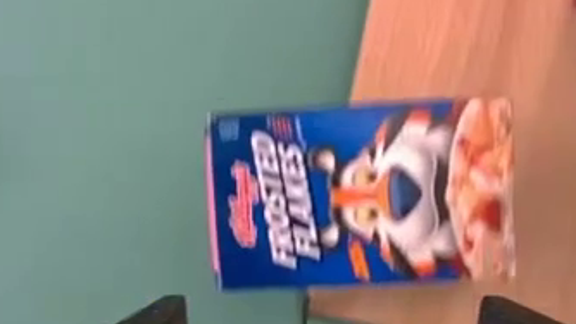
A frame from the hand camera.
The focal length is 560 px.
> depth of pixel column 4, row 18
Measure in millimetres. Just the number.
310
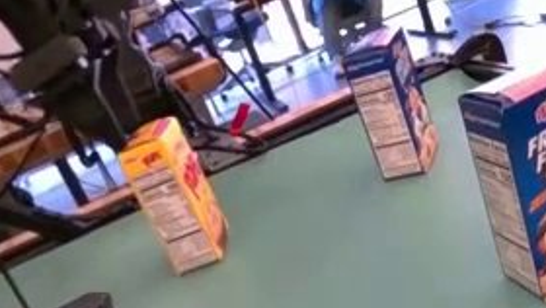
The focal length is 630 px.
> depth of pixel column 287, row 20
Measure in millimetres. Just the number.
3465
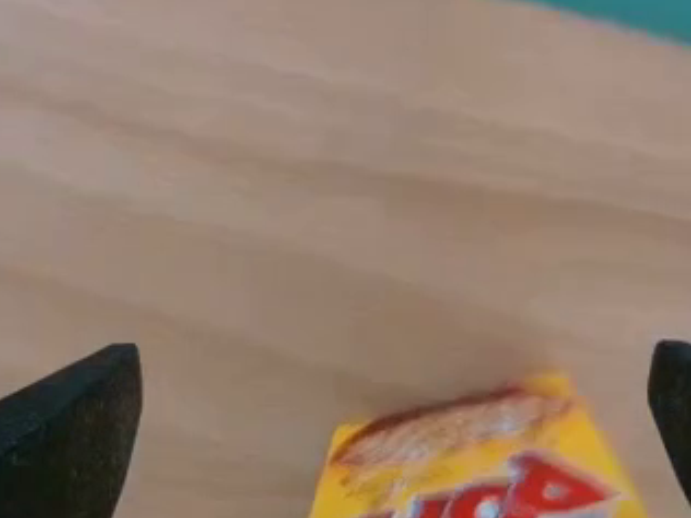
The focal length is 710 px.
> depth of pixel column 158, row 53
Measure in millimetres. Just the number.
210
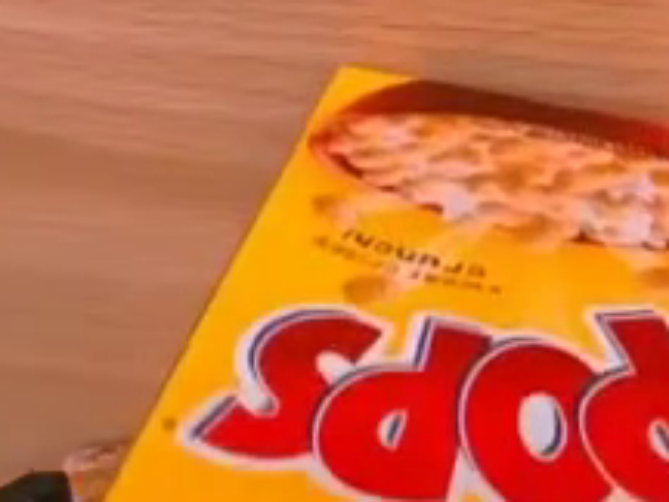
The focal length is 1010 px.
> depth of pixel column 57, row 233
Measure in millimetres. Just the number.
219
